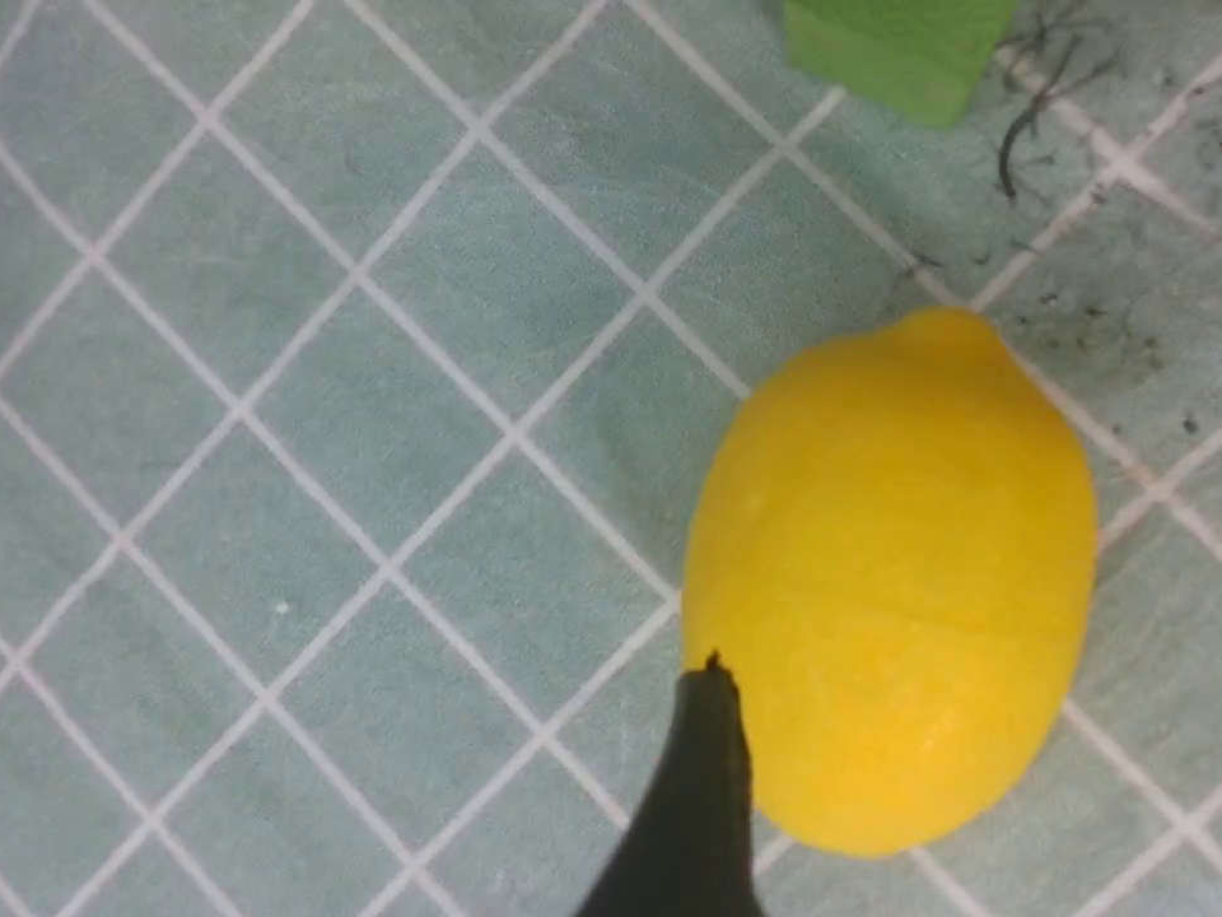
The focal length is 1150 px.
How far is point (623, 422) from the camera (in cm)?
23.6
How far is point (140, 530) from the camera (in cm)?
25.9
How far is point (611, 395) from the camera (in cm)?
23.7
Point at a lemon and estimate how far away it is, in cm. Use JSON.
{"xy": [891, 578], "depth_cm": 16.6}
